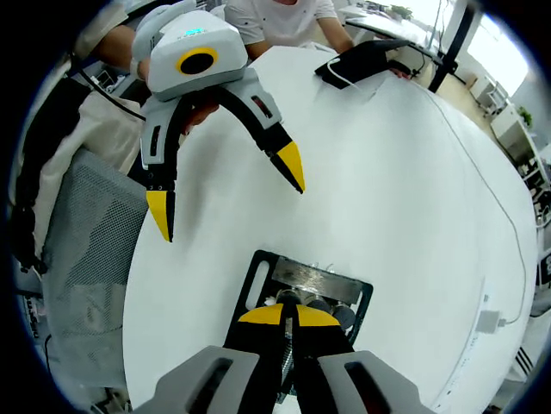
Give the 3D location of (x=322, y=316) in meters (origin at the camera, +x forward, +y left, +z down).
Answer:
(0.089, -0.020, 0.054)

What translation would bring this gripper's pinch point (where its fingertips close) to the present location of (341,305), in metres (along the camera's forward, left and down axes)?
(0.003, -0.040, 0.008)

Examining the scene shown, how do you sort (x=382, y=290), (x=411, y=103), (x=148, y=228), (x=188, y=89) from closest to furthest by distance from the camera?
(x=188, y=89), (x=382, y=290), (x=148, y=228), (x=411, y=103)

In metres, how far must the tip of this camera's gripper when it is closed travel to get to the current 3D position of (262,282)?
0.069

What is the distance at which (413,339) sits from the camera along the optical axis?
156mm

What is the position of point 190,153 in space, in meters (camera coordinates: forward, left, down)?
(0.241, 0.145, -0.098)

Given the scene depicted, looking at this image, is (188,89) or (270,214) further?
(270,214)

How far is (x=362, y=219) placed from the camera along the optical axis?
203 millimetres

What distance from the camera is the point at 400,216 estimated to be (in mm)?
202

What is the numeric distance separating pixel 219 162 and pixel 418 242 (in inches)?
11.38

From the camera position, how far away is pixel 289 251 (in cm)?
19.7

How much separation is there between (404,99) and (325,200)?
31.8cm

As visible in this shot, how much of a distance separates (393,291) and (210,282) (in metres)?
0.217

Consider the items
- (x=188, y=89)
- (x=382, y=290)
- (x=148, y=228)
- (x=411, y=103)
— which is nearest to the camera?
(x=188, y=89)

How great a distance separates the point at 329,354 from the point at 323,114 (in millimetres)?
295

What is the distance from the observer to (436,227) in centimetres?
19.5

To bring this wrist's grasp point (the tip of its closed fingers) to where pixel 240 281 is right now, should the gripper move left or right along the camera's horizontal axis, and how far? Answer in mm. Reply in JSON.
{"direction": "left", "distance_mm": 54}

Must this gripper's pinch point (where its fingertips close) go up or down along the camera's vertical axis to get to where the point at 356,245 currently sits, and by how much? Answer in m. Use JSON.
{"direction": "up", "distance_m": 0.031}

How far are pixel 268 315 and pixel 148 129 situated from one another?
0.170 metres

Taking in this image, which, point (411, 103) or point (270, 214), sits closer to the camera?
point (270, 214)

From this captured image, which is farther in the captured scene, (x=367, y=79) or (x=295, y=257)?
(x=367, y=79)

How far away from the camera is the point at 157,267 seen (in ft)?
0.643

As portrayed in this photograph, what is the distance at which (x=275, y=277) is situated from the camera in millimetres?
148

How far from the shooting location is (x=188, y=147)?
0.805 ft

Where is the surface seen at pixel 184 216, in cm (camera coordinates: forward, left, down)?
(21.3, 13.2, -0.2)

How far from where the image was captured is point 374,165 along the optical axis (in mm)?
223

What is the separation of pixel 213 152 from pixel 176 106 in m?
0.125
